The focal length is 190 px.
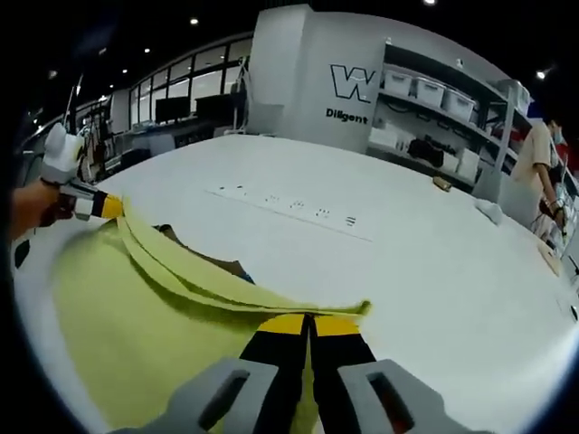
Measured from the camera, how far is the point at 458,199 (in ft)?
1.611

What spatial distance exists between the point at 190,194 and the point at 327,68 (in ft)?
8.049

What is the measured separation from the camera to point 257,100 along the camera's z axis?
194.0 centimetres

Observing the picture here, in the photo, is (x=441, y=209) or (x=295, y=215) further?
(x=441, y=209)

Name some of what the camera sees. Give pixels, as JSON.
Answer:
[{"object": "garment", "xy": [127, 316]}]

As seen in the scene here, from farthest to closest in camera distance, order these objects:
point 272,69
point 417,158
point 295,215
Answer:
point 272,69
point 417,158
point 295,215

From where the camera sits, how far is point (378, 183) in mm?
437

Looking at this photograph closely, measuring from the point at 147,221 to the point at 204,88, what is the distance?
161.55 inches

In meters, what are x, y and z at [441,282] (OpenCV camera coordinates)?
(0.174, 0.068, 0.181)

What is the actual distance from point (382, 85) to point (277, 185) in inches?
74.54

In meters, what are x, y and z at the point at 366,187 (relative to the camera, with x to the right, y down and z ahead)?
(0.147, -0.088, 0.401)

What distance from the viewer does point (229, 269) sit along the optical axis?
0.547 ft

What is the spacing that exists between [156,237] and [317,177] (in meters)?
0.333

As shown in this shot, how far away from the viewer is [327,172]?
0.454 metres

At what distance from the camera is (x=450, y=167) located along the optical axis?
1.409 metres

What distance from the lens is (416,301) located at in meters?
0.159

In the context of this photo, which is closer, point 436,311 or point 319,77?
point 436,311

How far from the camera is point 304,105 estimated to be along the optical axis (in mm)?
2095
